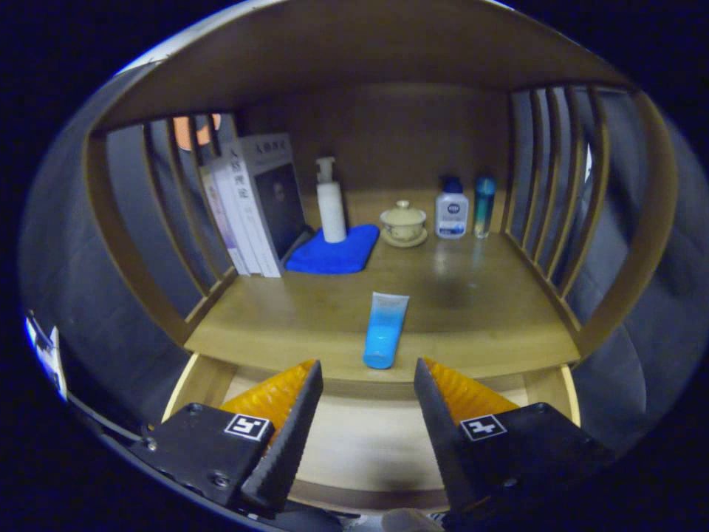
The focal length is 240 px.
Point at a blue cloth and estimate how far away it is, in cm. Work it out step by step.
Pixel: (323, 257)
Edges: (291, 255), (372, 247)
Span in pixels = sqrt((372 - 291)^2 + (255 - 247)^2) = 81 px
Real span: about 14.3 cm
Distance = focal length * real span / span in pixels = 240 * 14.3 / 81 = 42.4 cm
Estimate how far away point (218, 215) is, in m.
0.323
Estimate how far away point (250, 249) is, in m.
0.361
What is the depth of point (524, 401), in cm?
23.6
